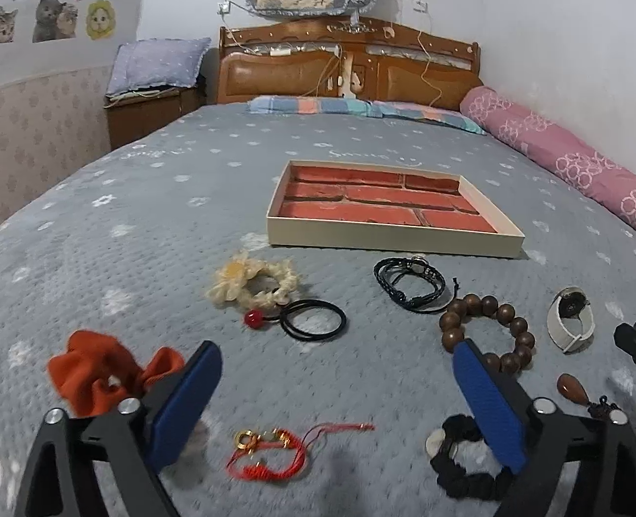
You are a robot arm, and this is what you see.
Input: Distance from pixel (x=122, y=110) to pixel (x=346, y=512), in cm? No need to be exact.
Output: 215 centimetres
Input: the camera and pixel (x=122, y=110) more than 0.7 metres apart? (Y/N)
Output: Y
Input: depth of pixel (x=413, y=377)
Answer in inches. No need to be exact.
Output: 8 inches
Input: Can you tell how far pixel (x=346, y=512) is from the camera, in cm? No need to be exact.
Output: 12 centimetres
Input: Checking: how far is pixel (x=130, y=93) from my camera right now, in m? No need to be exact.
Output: 1.41 metres
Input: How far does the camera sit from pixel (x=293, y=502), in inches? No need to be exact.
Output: 5 inches
